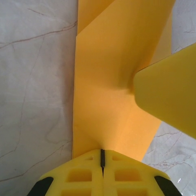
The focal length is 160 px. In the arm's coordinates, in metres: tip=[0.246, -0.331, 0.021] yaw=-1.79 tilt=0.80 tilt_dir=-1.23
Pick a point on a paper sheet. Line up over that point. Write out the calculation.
Paper sheet: at (104, 81)
Going straight down, the gripper lands at: (98, 156)
Offset right in the picture ≈ 0.001 m
Offset up in the picture ≈ 0.044 m
Picture right, in the arm's axes = (cos(yaw), sin(yaw)) = (cos(-1.79), sin(-1.79)) = (-0.217, -0.976)
Picture up, in the arm's axes = (-sin(yaw), cos(yaw)) = (0.976, -0.217)
Move = offset right × picture right + offset up × picture up = 0.001 × (-0.217, -0.976) + 0.044 × (0.976, -0.217) = (0.043, -0.011) m
Goal = tip + move = (0.246, -0.331) + (0.043, -0.011) = (0.289, -0.342) m
Distance to move = √(0.043² + (-0.011)²) = 0.044 m
Lined up already (within 0.02 m)? 0.044 ≥ 0.02, so no
